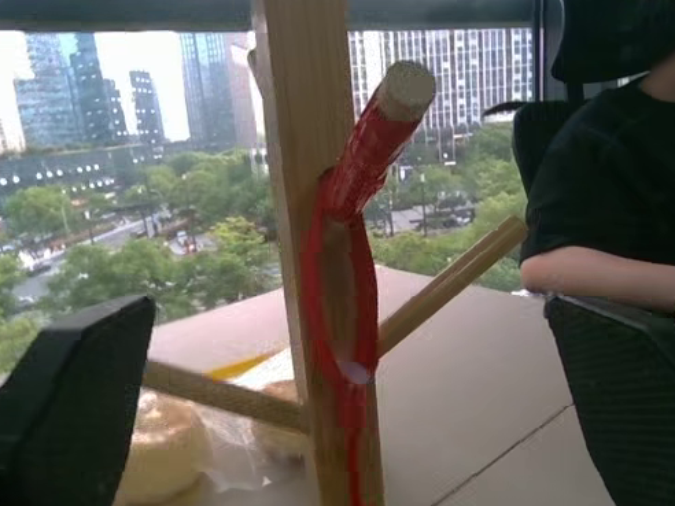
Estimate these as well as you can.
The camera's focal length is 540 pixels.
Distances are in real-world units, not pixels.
Question: Checking: how far is the spot at (450, 475) from the spot at (297, 148)?
Answer: ~269 mm

Question: Depth order question: does the spot at (615, 339) come after the spot at (450, 475) going away from the camera?
Answer: no

Question: What's the camera's distance to the spot at (472, 269)?
Answer: ~152 mm

